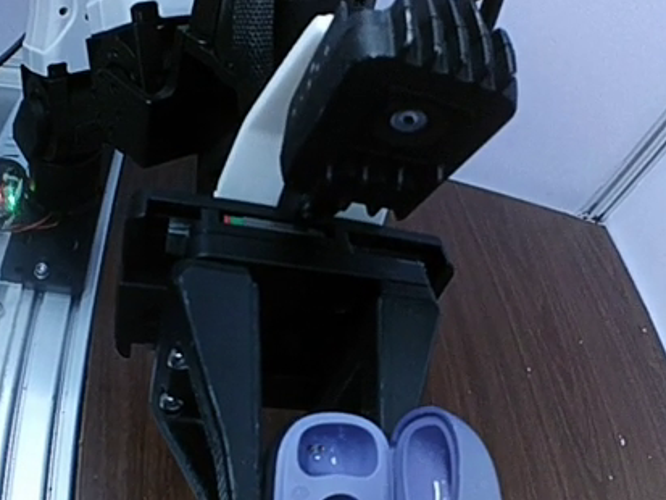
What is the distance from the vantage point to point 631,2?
0.577 m

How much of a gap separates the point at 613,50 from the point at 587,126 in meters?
0.129

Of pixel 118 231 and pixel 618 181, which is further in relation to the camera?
pixel 618 181

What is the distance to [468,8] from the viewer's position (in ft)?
0.303

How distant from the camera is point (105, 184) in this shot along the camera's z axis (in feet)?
1.520

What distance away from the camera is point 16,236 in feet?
1.278

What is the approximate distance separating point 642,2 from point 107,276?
68.8cm

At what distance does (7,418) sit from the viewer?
30.6 centimetres

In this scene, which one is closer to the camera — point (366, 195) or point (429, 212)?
point (366, 195)

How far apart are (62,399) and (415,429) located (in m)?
0.305

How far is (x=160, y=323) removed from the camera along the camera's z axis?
0.509 feet

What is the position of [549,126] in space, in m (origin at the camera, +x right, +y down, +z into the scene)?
(0.304, -0.177, 0.722)

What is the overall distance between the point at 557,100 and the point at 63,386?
0.673 meters

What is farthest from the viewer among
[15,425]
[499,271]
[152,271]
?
[499,271]

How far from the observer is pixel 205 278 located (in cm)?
13.1

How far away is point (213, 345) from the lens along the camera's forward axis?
123 millimetres

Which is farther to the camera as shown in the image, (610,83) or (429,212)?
(610,83)

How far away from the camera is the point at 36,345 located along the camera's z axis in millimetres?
348

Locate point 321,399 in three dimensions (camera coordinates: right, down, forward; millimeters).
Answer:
(-3, 47, 169)

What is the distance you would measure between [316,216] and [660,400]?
2.039 ft

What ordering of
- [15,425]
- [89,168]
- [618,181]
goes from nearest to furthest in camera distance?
[15,425]
[89,168]
[618,181]

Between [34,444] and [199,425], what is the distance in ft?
0.768

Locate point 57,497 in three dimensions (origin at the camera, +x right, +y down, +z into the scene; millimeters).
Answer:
(-173, 153, 288)
